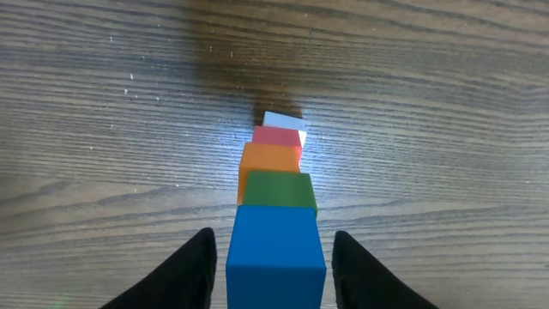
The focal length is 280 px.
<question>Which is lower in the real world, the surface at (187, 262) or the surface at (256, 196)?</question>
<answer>The one that's lower is the surface at (256, 196).</answer>
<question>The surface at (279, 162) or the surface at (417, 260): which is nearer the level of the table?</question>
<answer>The one that's lower is the surface at (417, 260).</answer>
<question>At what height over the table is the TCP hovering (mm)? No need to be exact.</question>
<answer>To bring its tips level with the table, the hand must descend 103 mm.</answer>
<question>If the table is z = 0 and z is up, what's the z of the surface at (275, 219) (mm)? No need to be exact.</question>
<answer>Relative to the table, the height of the surface at (275, 219) is 111 mm.</answer>
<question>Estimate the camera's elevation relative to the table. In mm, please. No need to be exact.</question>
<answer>The camera is 182 mm above the table.</answer>
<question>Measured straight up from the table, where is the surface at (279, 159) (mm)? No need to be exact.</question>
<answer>Measured up from the table, the surface at (279, 159) is at 71 mm.</answer>
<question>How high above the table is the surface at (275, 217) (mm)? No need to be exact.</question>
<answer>Relative to the table, the height of the surface at (275, 217) is 110 mm.</answer>
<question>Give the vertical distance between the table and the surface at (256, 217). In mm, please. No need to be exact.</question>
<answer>Measured up from the table, the surface at (256, 217) is at 110 mm.</answer>
